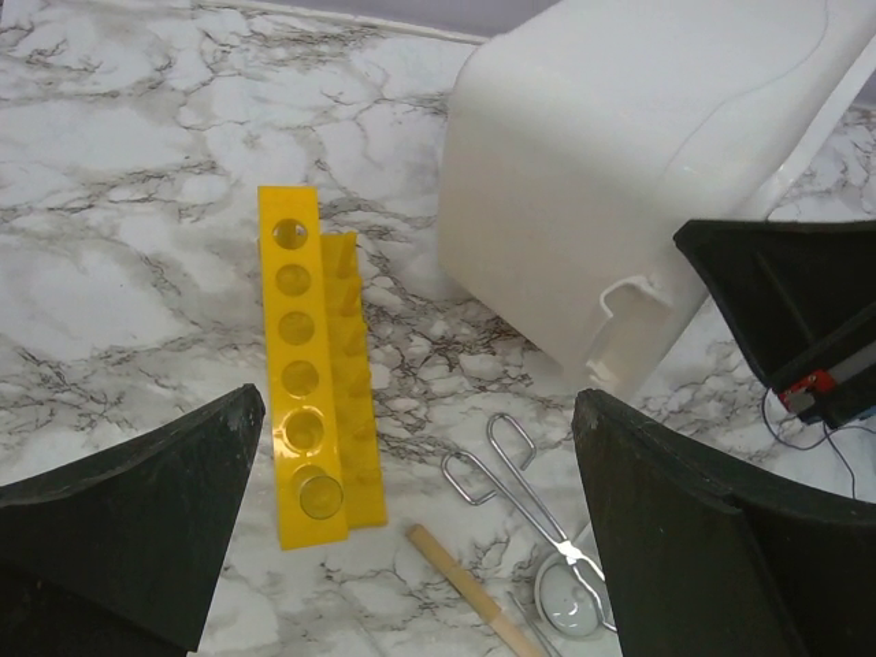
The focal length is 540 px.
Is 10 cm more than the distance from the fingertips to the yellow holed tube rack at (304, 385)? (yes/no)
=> no
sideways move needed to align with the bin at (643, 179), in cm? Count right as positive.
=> 10.2
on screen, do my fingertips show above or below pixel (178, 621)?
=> above
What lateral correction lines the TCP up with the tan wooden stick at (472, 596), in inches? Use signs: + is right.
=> 1.2
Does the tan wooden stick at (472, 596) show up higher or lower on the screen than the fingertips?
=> lower
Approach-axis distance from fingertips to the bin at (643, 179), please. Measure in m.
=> 0.136
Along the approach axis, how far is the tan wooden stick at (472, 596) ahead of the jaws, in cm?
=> 2.3
